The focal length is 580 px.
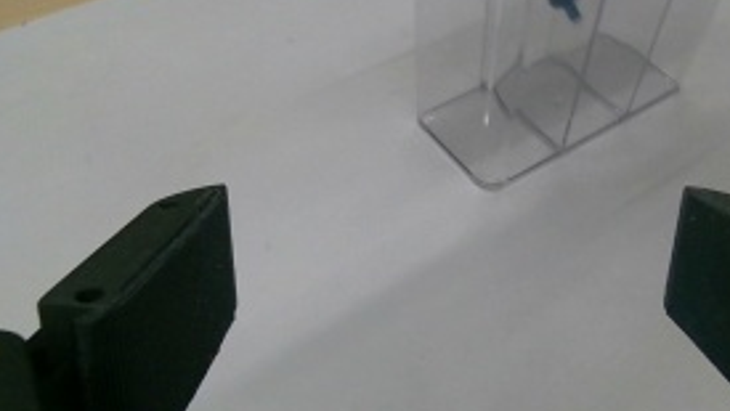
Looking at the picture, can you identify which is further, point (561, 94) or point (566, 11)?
point (561, 94)

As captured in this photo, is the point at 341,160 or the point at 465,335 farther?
the point at 341,160

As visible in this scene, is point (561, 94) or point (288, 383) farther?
point (561, 94)

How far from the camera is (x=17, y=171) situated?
0.281 metres

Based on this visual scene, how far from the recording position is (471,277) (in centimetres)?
22.3

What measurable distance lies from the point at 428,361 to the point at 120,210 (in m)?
0.151

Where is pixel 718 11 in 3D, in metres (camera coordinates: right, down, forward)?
(0.206, -0.113, 0.320)

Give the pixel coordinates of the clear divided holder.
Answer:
[574,57]

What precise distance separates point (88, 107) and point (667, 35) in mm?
279

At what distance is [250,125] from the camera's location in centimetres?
28.8

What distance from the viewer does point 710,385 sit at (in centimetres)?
18.8

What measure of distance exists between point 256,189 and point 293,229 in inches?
1.15

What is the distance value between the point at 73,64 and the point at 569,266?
280 mm

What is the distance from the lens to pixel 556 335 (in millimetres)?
205

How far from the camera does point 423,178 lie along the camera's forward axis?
0.258 m

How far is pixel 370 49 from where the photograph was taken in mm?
319

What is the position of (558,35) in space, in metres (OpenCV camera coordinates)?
(0.069, -0.060, 0.200)

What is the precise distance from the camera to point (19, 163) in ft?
0.932
